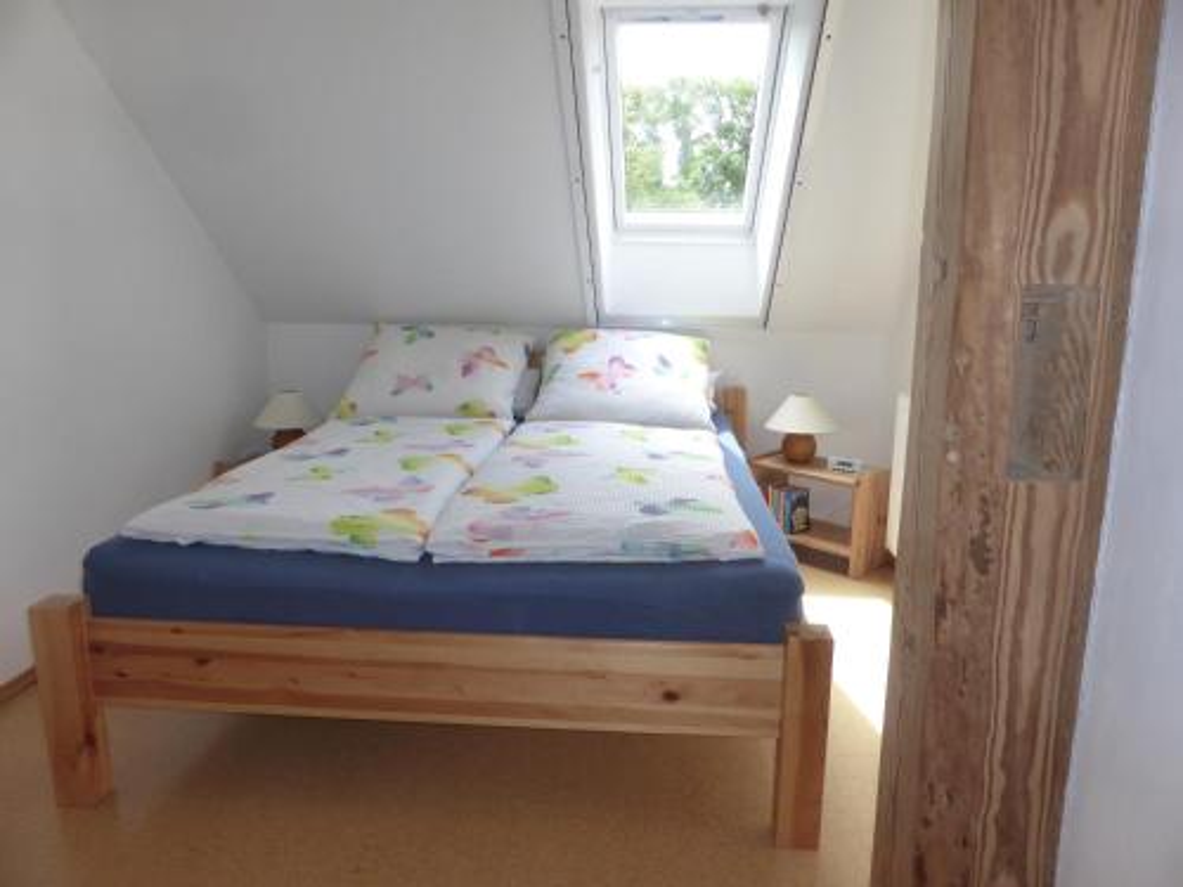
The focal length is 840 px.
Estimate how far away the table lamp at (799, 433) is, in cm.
315.2
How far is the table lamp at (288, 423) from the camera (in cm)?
338.5
